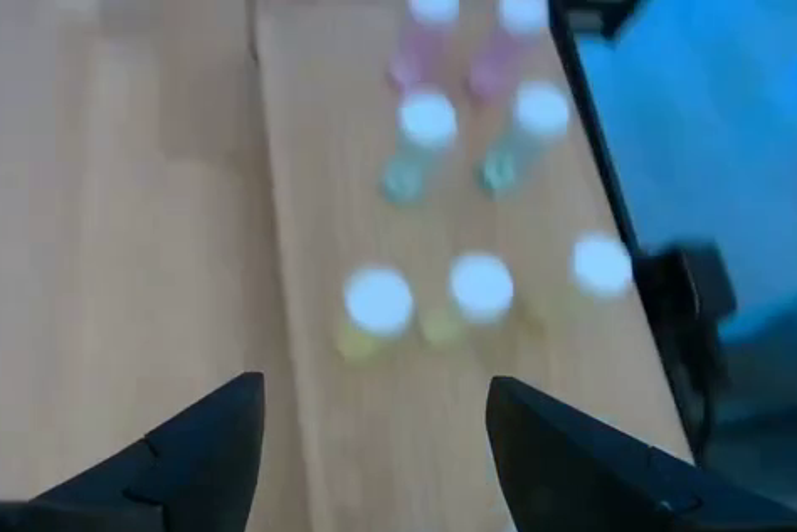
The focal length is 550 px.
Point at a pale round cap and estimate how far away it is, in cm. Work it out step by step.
Position in the image: (543, 111)
Endpoints: (515, 110), (569, 110)
Span in the image = 569 − 515 = 54 px
Actual span ≈ 2.7 cm
Distance from the camera = focal length × actual span / span in the image = 550 × 2.7 / 54 = 27.5 cm
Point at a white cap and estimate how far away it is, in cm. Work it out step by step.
Position in the image: (379, 300)
Endpoints: (379, 266), (379, 335)
Span in the image = 335 − 266 = 69 px
Actual span ≈ 2.9 cm
Distance from the camera = focal length × actual span / span in the image = 550 × 2.9 / 69 = 23.1 cm
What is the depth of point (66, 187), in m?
0.336
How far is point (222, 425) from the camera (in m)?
0.079
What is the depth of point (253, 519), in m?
0.285
